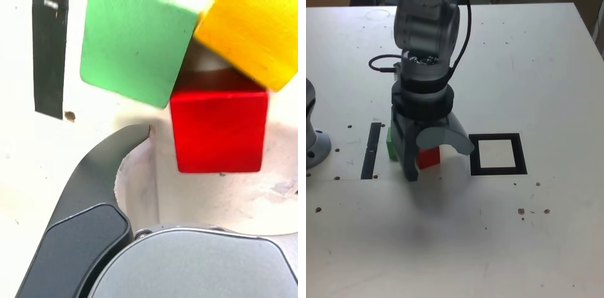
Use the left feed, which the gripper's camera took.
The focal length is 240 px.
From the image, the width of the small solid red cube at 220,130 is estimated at 0.041 m.
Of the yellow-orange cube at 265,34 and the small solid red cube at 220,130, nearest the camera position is the yellow-orange cube.
